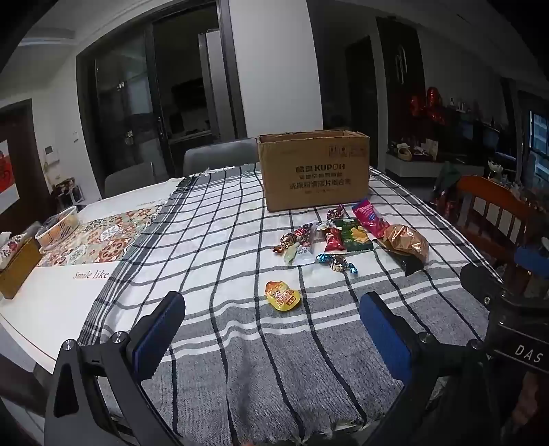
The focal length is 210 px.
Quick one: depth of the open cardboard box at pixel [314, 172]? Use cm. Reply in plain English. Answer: Seen from the camera, the open cardboard box at pixel [314, 172] lies at a depth of 40.9 cm.
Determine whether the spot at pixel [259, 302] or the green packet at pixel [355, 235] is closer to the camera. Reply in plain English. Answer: Of the spot at pixel [259, 302] and the green packet at pixel [355, 235], the shallower in depth is the spot at pixel [259, 302].
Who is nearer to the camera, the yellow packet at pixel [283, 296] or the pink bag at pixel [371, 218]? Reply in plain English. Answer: Depth-wise, of the yellow packet at pixel [283, 296] and the pink bag at pixel [371, 218], the nearer is the yellow packet.
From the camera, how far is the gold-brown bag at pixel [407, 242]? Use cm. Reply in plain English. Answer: Relative to the camera, the gold-brown bag at pixel [407, 242] sits at a depth of 25.9 cm.
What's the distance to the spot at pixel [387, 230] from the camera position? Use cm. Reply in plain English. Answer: The spot at pixel [387, 230] sits 29.4 cm from the camera.
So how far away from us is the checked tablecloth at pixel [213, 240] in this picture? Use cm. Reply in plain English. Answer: The camera is separated from the checked tablecloth at pixel [213, 240] by 39.4 cm.
